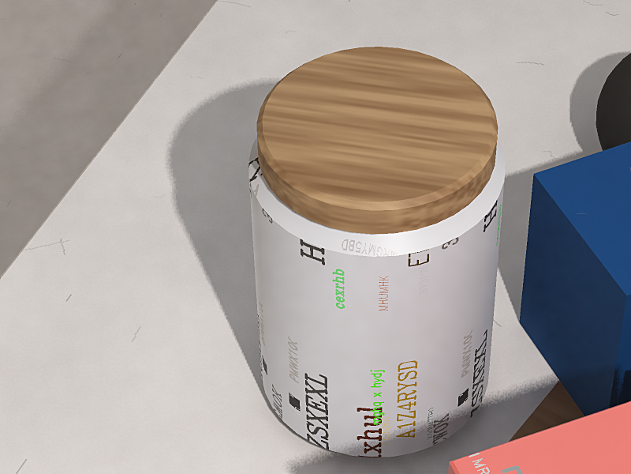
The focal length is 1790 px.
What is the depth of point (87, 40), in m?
2.097
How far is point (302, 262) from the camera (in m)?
0.610
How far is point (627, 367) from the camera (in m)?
0.655
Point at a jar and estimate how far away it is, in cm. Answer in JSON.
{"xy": [375, 248], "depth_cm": 59.6}
